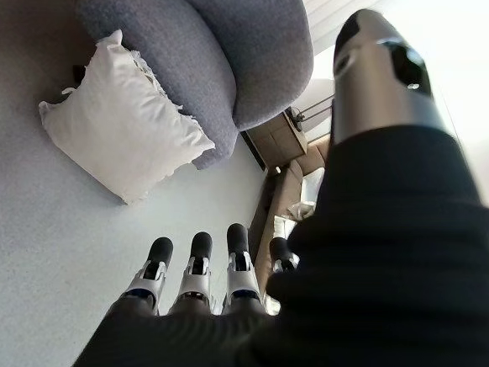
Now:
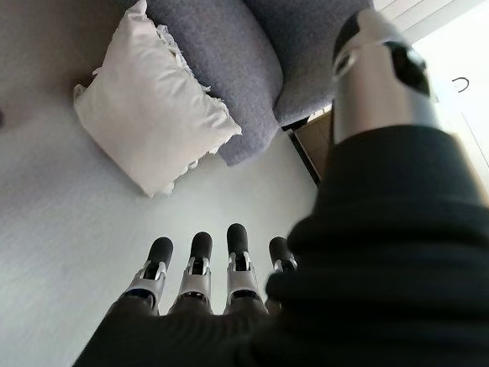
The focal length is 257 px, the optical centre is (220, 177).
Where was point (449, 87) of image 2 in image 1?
hidden
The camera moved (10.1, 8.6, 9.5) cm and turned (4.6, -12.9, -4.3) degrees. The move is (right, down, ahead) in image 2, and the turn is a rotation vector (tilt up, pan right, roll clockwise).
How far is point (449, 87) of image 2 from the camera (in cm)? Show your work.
In image 1: hidden, so can't triangulate
Depth ~ 148.4 cm
